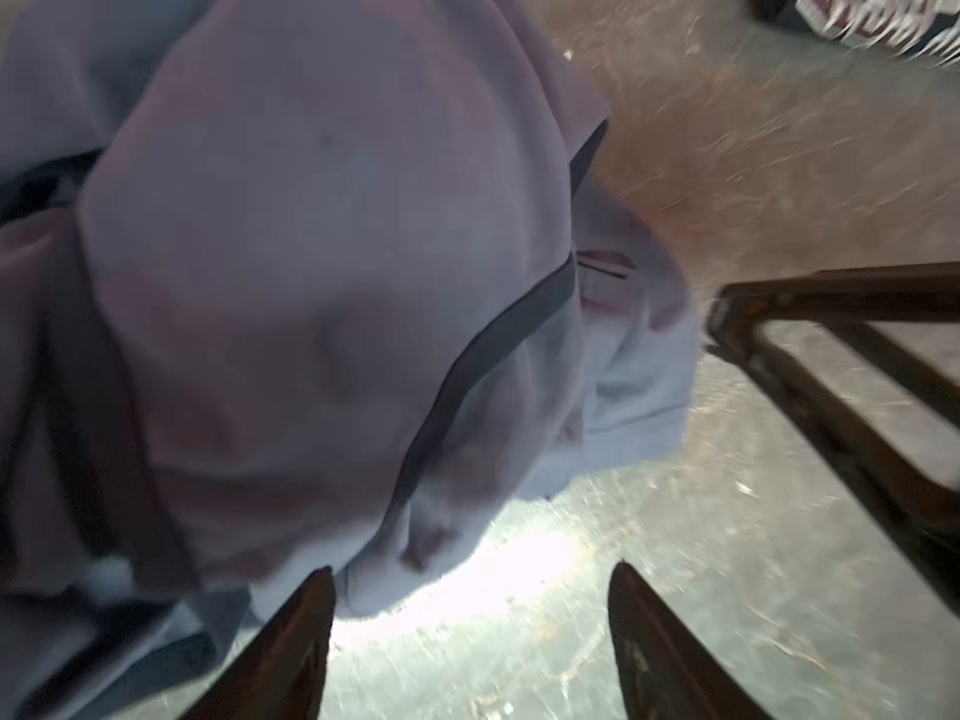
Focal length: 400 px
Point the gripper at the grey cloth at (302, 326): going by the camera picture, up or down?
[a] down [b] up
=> b
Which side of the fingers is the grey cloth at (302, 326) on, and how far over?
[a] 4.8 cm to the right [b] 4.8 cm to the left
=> b
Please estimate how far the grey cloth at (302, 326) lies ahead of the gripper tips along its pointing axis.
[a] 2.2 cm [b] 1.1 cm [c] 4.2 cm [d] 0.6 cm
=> c
